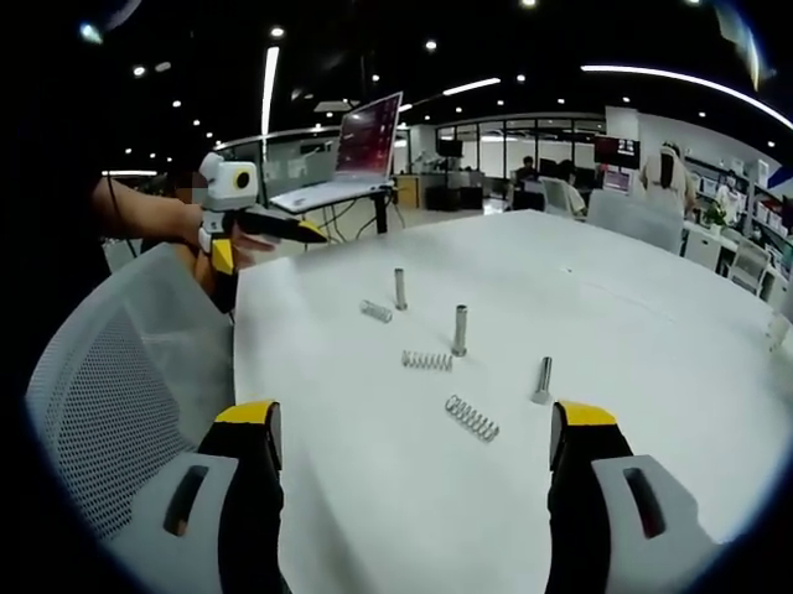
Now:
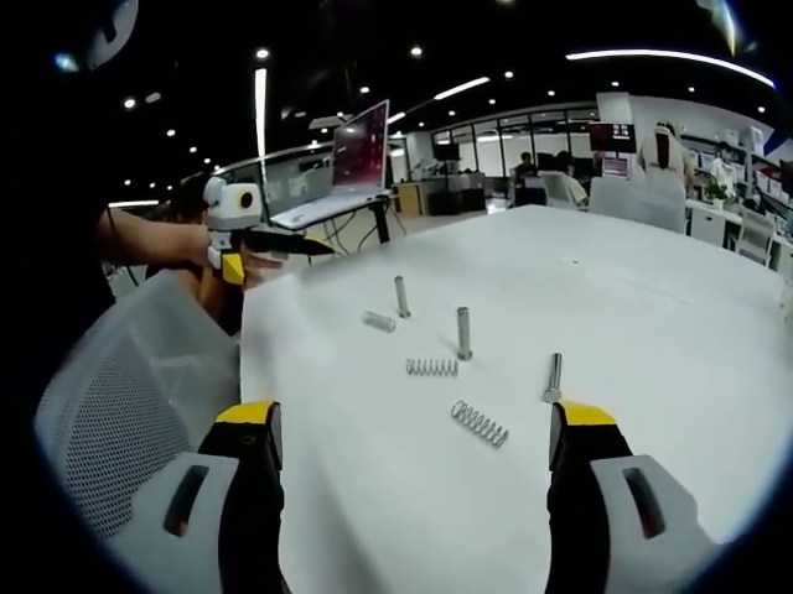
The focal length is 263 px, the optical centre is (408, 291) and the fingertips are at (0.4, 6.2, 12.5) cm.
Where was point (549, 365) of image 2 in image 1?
[539, 368]
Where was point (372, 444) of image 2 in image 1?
[365, 433]
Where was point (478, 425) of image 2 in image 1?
[471, 419]
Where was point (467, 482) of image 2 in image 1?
[459, 474]
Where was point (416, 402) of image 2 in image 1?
[411, 394]
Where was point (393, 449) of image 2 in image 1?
[386, 439]
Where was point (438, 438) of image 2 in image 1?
[429, 432]
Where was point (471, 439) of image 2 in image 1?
[463, 434]
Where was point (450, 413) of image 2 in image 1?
[444, 407]
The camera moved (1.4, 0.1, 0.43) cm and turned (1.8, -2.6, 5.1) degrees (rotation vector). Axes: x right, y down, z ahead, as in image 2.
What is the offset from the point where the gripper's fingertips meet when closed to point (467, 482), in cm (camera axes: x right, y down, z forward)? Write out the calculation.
Match in image 1: (459, 474)
Lens distortion: noticeable, but triangulation still works here
Corrected for the turn = (459, 474) rotated by (-1.8, 2.6, -5.1) degrees = (490, 483)
Disparity in x = 490 - 467 = 23 px
Pixels from centre = 490 - 408 = 82 px
Depth = (focal length * move right - pixels from centre * move ahead) / disparity = (263 * 1.4 - 82 * 0.43) / 23 = (368.2 - 35.26) / 23 = 332.94 / 23 = 14.5 cm
Right of the camera: about 4.2 cm
Down from the camera: about 13.3 cm
Offset = (right, down, depth) - fingertips = (4.2, 13.3, 14.5) - (0.4, 6.2, 12.5) = (3.8, 7.1, 2.0) cm
Would the fingertips close on that exact spot? no
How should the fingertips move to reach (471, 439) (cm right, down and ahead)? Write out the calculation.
Match in image 1: (463, 434)
Lens distortion: noticeable, but triangulation still works here
Corrected for the turn = (463, 434) rotated by (-1.8, 2.6, -5.1) degrees = (490, 440)
Disparity in x = 490 - 471 = 19 px
Pixels from centre = 490 - 408 = 82 px
Depth = (focal length * move right - pixels from centre * move ahead) / disparity = (263 * 1.4 - 82 * 0.43) / 19 = (368.2 - 35.26) / 19 = 332.94 / 19 = 17.5 cm
Right of the camera: about 4.9 cm
Down from the camera: about 11.4 cm
Offset = (right, down, depth) - fingertips = (4.9, 11.4, 17.5) - (0.4, 6.2, 12.5) = (4.5, 5.2, 5.0) cm
Would the fingertips close on that exact spot? no
